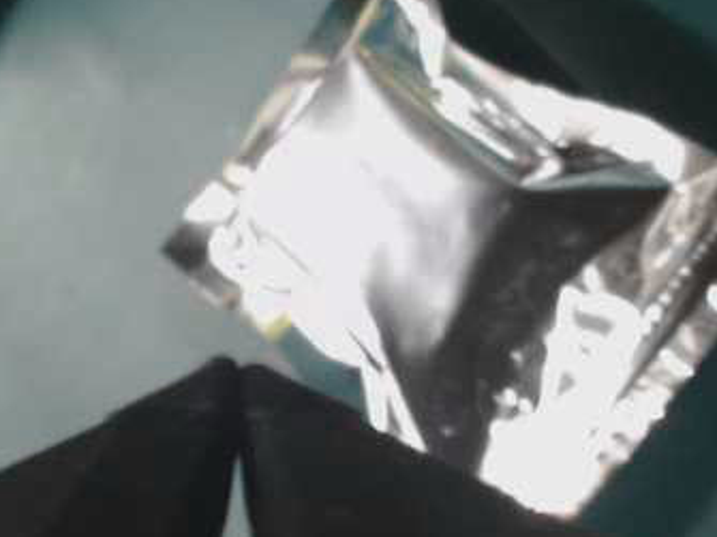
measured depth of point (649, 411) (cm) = 32
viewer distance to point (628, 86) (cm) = 36
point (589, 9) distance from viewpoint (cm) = 38
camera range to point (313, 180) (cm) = 40
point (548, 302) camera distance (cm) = 35
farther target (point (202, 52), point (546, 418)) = point (202, 52)
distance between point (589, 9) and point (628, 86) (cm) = 3
